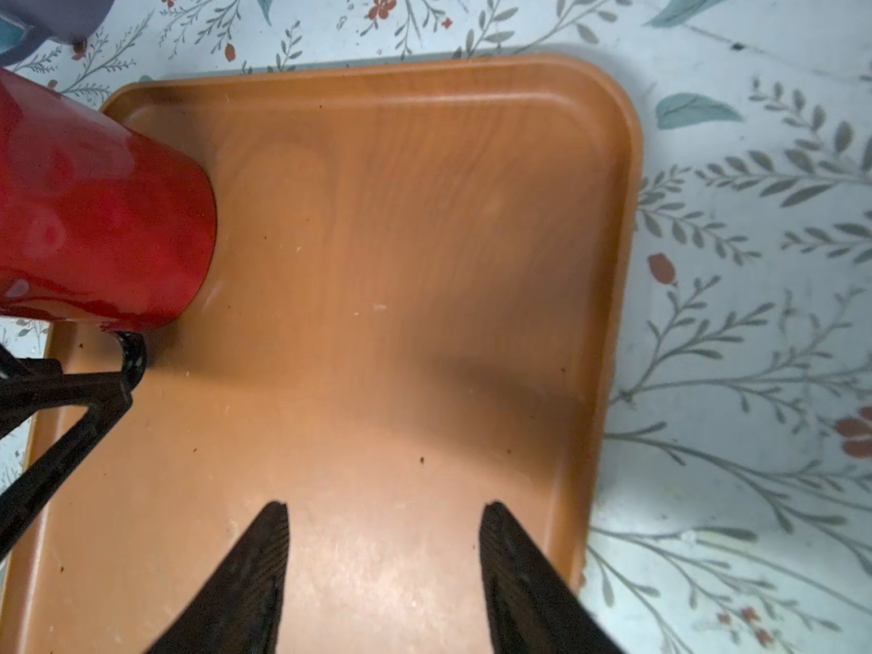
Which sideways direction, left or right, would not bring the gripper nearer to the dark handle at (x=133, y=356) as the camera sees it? Right
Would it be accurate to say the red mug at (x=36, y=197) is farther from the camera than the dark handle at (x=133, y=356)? No
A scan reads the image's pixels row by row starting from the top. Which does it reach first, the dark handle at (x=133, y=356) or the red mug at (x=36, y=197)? The red mug
